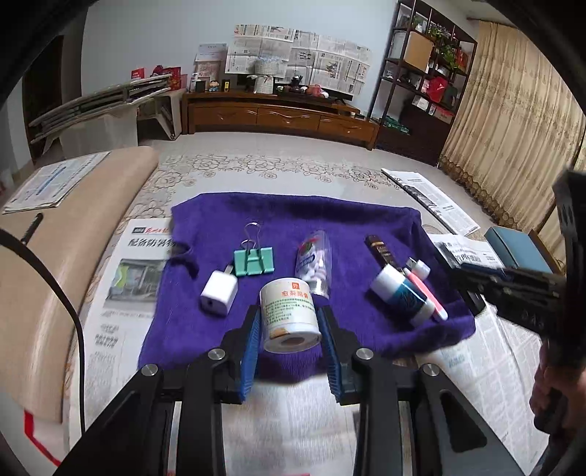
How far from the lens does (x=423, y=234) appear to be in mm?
300

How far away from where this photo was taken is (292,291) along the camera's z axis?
0.112 meters

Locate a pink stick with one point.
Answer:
(426, 293)

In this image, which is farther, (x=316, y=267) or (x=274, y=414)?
(x=316, y=267)

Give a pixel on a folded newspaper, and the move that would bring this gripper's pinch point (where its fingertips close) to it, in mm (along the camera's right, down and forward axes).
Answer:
(432,200), offset (366, -175, 350)

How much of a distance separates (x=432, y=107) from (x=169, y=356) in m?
2.831

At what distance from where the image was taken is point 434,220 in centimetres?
41.0

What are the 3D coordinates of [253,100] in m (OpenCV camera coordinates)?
(-0.310, -1.321, 1.590)

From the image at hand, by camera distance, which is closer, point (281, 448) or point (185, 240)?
point (281, 448)

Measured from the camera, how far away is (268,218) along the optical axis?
0.974 feet

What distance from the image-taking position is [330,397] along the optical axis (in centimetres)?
16.5

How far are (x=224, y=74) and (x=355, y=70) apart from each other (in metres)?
1.197

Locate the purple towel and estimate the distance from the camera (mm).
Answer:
(329, 219), 319 mm

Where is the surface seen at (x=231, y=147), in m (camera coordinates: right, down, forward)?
(-0.434, -0.803, 1.510)

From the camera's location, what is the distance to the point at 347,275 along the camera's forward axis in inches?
10.15

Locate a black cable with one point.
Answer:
(55, 285)

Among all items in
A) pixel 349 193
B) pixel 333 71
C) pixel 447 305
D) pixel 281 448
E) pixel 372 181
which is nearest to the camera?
pixel 281 448

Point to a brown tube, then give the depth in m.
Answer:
[380, 252], 0.283 m

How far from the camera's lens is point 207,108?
1.529 m

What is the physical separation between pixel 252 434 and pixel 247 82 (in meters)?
2.161

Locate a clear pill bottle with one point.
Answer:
(314, 260)

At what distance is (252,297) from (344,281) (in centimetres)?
10.5

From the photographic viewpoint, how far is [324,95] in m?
1.599
